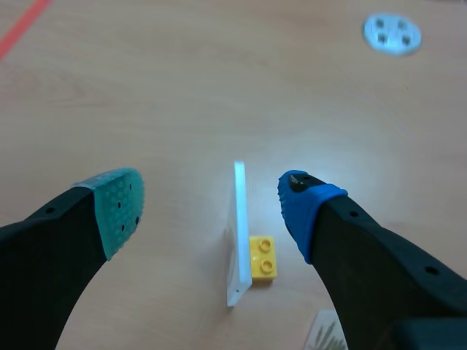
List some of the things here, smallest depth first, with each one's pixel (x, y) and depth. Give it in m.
1. yellow toy brick: [263, 258]; 0.231 m
2. light blue plastic disc: [394, 34]; 0.373 m

